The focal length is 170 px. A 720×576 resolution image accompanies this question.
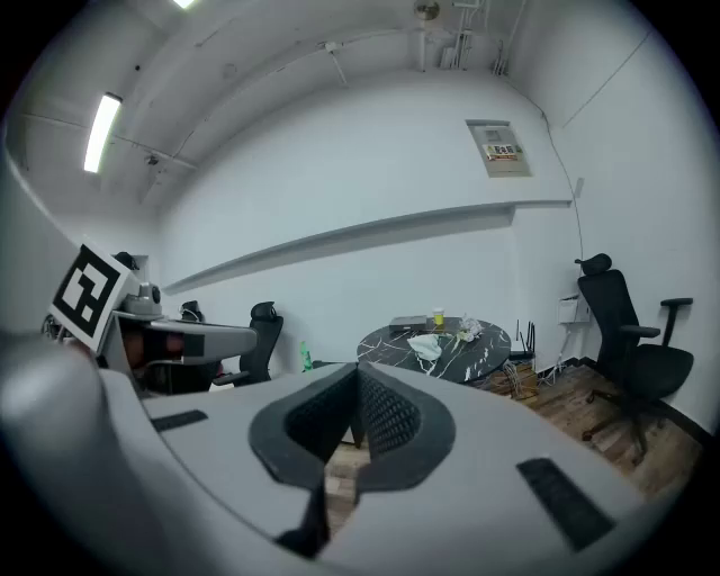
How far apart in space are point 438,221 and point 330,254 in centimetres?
90.4

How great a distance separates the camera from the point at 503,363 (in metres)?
0.495

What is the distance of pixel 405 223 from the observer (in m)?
1.246

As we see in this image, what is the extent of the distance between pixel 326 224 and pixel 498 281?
4.621 ft

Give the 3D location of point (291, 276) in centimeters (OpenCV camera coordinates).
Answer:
(-60.1, -5.6, 148.6)

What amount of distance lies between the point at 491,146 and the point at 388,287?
1445 mm

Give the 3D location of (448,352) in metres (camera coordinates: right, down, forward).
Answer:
(0.405, 0.316, 0.677)

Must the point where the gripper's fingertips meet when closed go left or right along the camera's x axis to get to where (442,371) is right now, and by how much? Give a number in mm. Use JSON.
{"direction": "right", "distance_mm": 323}

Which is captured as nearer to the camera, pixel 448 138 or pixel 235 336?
pixel 235 336

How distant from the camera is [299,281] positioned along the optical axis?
1.471m

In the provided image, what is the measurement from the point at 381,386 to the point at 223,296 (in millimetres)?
2322

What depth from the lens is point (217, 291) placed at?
1.750 m

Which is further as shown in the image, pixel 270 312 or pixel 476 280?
pixel 270 312

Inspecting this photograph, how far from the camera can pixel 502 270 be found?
1.097 meters

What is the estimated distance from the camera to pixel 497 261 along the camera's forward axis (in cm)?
110.2

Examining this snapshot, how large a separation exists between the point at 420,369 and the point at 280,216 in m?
1.451

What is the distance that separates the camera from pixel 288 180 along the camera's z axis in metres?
1.277

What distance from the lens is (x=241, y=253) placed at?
1.436 meters

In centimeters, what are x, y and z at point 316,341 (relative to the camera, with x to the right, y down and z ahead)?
(-37.4, 53.7, 146.7)

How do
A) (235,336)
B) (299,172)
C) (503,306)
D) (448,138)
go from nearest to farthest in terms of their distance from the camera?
(235,336), (448,138), (503,306), (299,172)

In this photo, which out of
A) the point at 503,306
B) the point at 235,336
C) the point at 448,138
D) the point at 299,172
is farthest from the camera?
the point at 299,172

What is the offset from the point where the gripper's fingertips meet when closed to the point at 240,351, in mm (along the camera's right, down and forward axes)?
(-101, 11, 25)

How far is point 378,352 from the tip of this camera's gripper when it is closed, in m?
0.782

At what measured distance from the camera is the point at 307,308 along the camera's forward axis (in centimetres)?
146.7

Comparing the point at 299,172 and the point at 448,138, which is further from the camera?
the point at 299,172

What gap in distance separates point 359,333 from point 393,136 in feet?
5.272

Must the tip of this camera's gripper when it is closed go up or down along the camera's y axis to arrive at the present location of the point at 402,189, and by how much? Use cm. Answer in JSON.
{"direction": "up", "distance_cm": 70.2}
